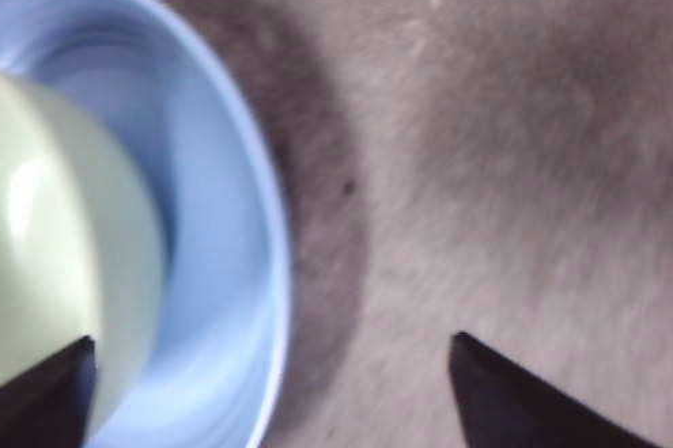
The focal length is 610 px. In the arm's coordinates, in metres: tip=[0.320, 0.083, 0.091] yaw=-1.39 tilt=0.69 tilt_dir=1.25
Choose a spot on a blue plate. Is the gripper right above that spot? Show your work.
Blue plate: at (78, 31)
Where the gripper would land: (407, 300)
Error right in the picture: about -0.126 m
Error up in the picture: about 0.087 m
Picture right, in the arm's axes = (cos(yaw), sin(yaw)) = (cos(-1.39), sin(-1.39)) = (0.180, -0.984)
Picture up, in the arm's axes = (-sin(yaw), cos(yaw)) = (0.984, 0.180)
Move = error right * picture right + error up * picture up = -0.126 * (0.180, -0.984) + 0.087 * (0.984, 0.180) = (0.063, 0.140) m
New position = tip + move = (0.320, 0.083) + (0.063, 0.140) = (0.383, 0.223) m
Distance to move = sqrt(0.063^2 + 0.140^2) = 0.154 m
Lined up (within 0.02 m)? 0.154 >= 0.02, so no
